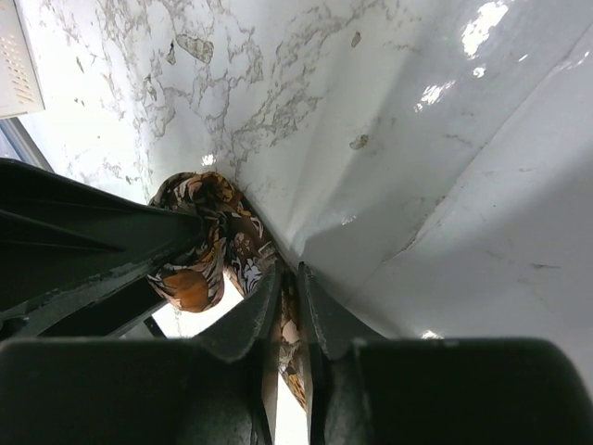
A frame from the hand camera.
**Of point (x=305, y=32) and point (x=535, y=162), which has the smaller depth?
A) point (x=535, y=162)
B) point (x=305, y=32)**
A

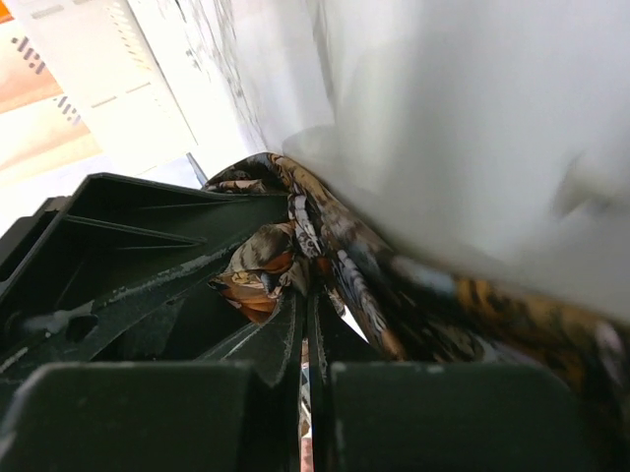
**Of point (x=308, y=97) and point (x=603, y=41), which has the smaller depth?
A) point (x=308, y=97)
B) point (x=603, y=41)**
B

